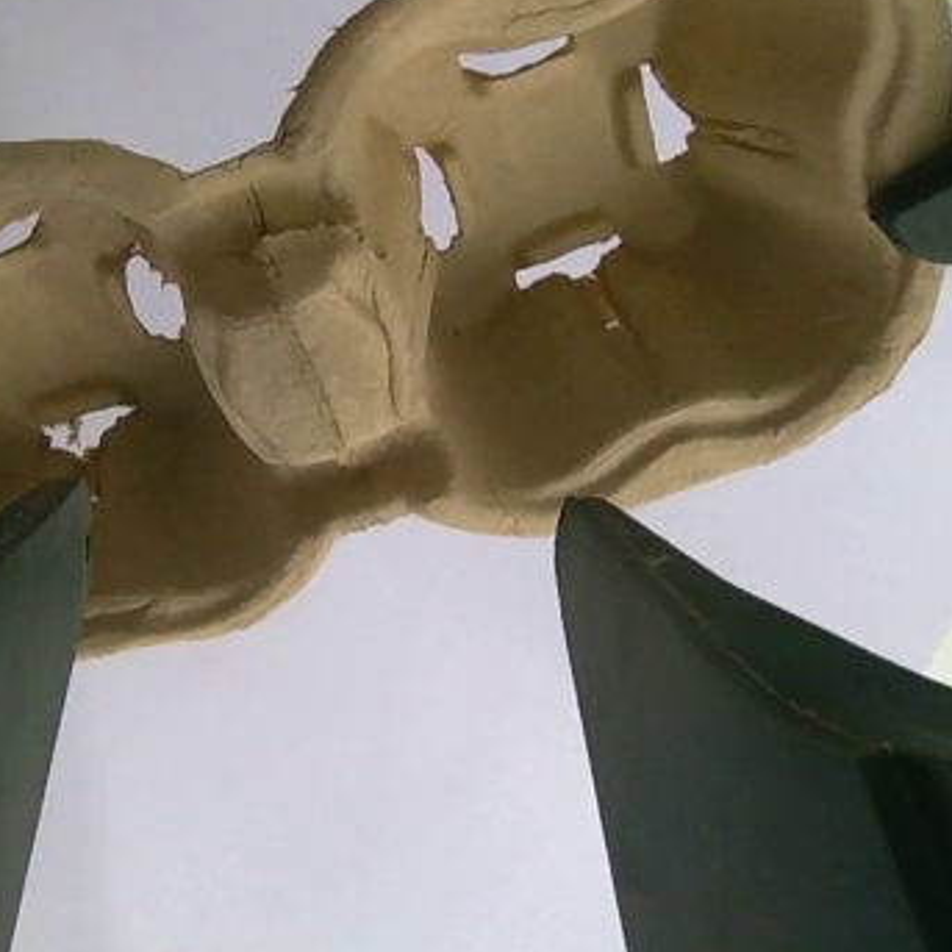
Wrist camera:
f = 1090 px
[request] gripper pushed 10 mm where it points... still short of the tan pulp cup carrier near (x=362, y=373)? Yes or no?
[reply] yes
